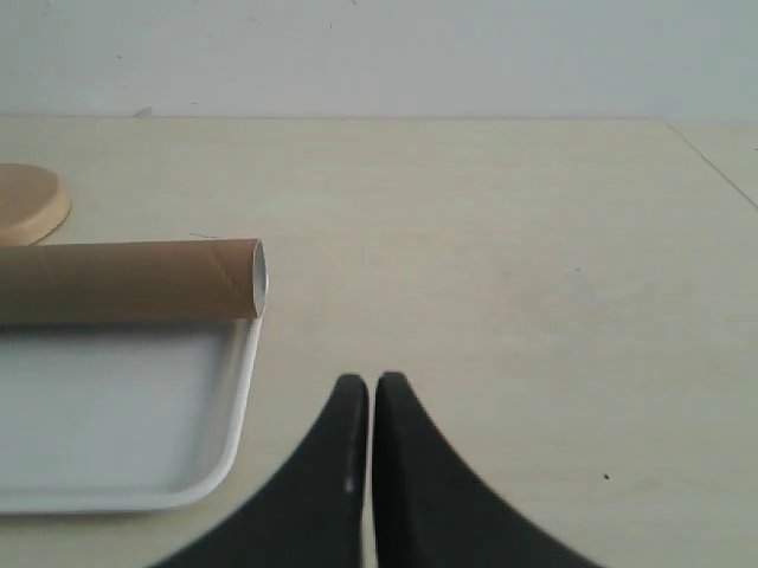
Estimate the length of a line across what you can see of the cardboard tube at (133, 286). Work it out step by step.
Actual size ≈ 4.7 cm
Opposite edges: (132, 242), (134, 321)
Size in the image = √((134 − 132)² + (321 − 242)²) = 79 px
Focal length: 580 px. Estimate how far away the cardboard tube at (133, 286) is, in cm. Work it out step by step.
Distance = focal length × actual size ÷ size in the image = 580 × 4.7 ÷ 79 = 34.5 cm
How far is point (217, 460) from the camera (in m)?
0.305
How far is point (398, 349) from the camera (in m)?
0.373
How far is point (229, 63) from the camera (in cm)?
61.7
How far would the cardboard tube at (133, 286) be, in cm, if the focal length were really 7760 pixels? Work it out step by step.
Distance = focal length × actual size ÷ size in the image = 7760 × 4.7 ÷ 79 = 461.7 cm
